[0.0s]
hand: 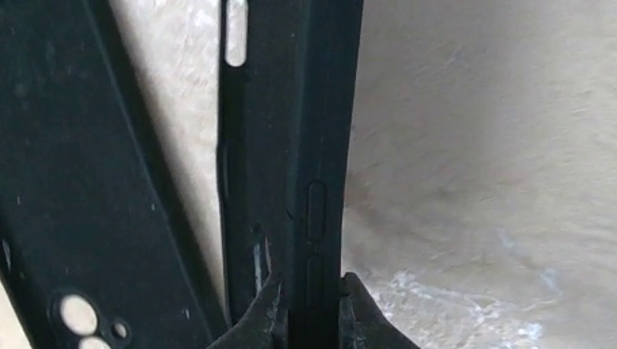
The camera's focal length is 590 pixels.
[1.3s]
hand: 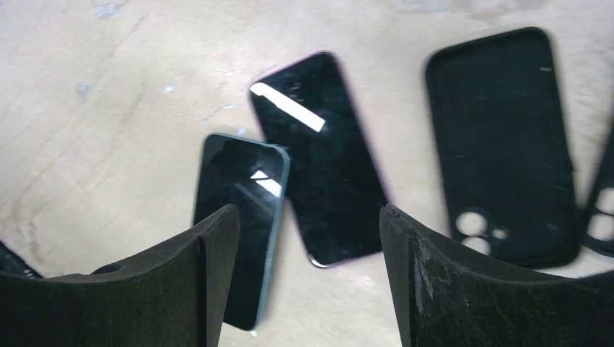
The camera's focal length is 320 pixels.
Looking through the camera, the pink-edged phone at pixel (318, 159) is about 8.8 in away.
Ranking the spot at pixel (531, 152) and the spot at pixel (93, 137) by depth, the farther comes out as the spot at pixel (93, 137).
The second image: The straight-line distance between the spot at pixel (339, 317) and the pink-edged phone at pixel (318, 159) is 4.8 in.
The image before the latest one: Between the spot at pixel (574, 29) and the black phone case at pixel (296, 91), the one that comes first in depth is the black phone case at pixel (296, 91).
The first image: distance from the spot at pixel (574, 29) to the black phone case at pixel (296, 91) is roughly 3.7 in
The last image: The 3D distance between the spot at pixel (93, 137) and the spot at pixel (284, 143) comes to 7.0 in.
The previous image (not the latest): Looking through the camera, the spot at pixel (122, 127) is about 7.6 in away.
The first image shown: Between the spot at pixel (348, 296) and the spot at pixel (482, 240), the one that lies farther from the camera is the spot at pixel (482, 240).
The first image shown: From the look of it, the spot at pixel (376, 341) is 3.8 in from the camera.
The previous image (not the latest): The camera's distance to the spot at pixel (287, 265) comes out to 4.6 in.
